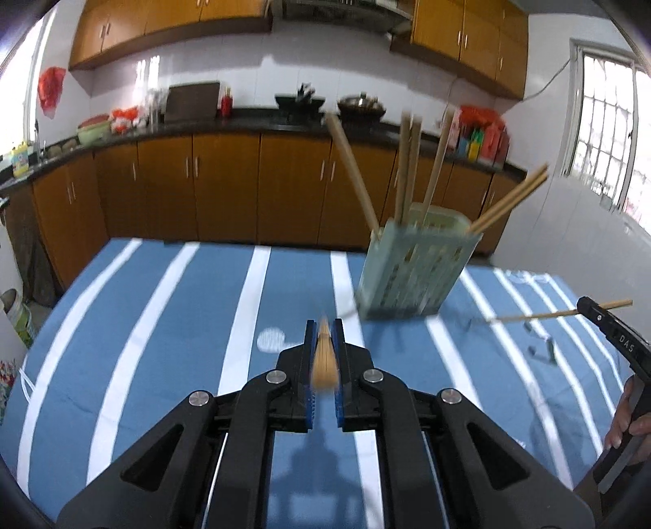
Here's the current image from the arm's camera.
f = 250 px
How much farther into the scene does the surface at <455, 96> lie than the surface at <444, 396> (millimeters)? Answer: 1489
How much farther into the scene does the surface at <248, 154> lie than the surface at <479, 373> (millimeters)? Answer: 934
How much farther into the scene does the surface at <385, 321> lie than the surface at <162, 378> (millimeters)? Answer: 124
Could you estimate how far the surface at <352, 123> is from the camera (millimeters)? Answer: 1416
What is the distance between the surface at <385, 321> and the surface at <444, 396>, measured point to point (millimeters)? Answer: 270
